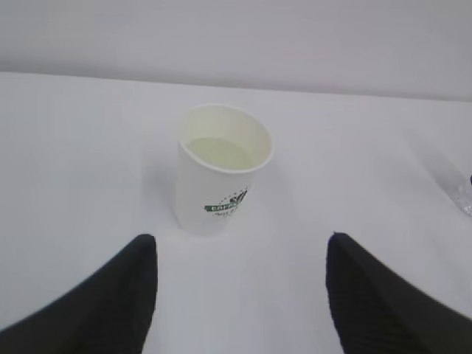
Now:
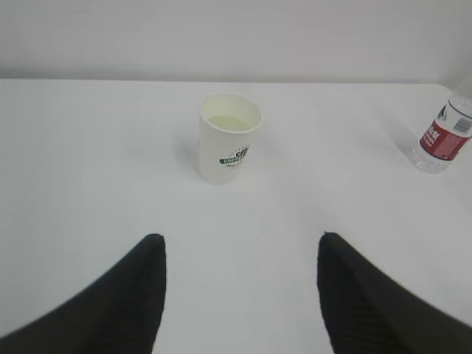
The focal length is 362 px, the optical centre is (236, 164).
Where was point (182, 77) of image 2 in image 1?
[165, 80]
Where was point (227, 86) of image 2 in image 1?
[222, 94]
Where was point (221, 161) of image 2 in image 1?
[207, 208]
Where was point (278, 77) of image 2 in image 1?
[285, 86]
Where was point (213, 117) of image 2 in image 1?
[200, 141]
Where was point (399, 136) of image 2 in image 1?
[438, 170]
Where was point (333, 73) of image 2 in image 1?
[353, 84]
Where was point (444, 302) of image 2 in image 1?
out of view
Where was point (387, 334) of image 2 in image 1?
on the gripper
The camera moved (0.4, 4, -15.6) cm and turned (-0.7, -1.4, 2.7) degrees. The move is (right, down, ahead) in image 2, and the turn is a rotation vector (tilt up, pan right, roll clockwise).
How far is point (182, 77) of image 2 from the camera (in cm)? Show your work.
Match in image 1: (165, 80)
Lens distortion: small
Without the rotation = (165, 80) rotated by (0.7, 1.4, -2.7) degrees = (170, 79)
Disparity in x = 170 - 182 = -12 px
Pixels from centre = 170 - 236 = -66 px
Depth = (focal length * move right - pixels from centre * move ahead) / disparity = (362 * 0.4 - (-66) * (-15.6)) / (-12) = (144.8 - 1029.6) / (-12) = -884.8 / (-12) = 73.7 cm
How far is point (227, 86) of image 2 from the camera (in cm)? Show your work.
Match in image 1: (222, 94)
Lens distortion: small
Without the rotation = (222, 94) rotated by (0.7, 1.4, -2.7) degrees = (227, 90)
Disparity in y = 90 - 86 = 4 px, too small to triangulate
Estimated depth: about 71.3 cm
